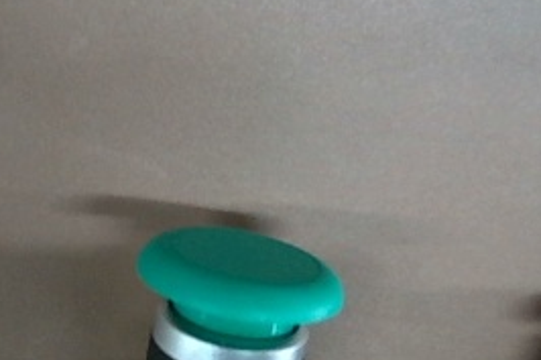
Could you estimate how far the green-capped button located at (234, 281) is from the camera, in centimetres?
13.1 centimetres

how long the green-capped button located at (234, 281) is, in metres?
0.036 metres

